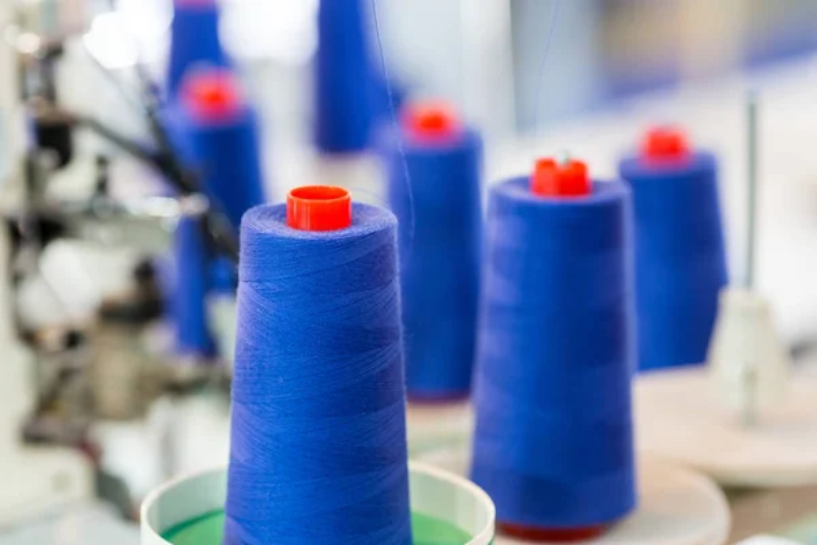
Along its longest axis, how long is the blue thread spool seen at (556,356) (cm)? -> close to 16 cm
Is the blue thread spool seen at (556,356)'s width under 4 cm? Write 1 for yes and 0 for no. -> 0
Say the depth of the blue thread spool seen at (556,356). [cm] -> The camera is 92 cm from the blue thread spool seen at (556,356).
